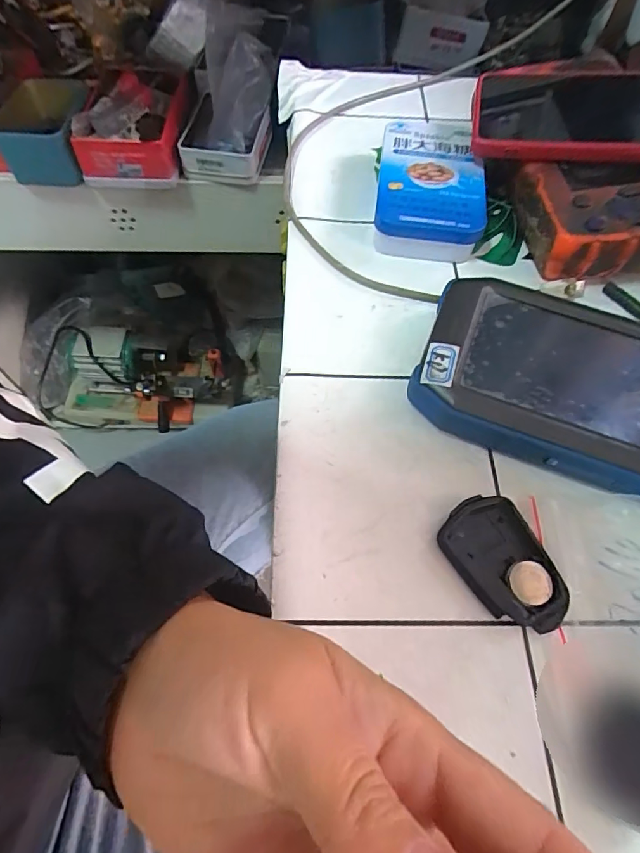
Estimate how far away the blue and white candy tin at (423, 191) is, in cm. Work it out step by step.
Opposite edges: (430, 121), (430, 261)
True size ≈ 9.0 cm
Size in pixels = 261 − 121 = 140 px
Focal length ≈ 470 px
Distance from the camera = focal length × true size / size in pixels = 470 × 9.0 / 140 = 30.2 cm
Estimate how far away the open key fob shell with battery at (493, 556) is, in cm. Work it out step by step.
Opposite edges: (460, 503), (552, 632)
True size ≈ 6.8 cm
Size in pixels = √((552 − 460)² + (632 − 503)²) = 158 px
Distance from the camera = focal length × true size / size in pixels = 470 × 6.8 / 158 = 20.2 cm
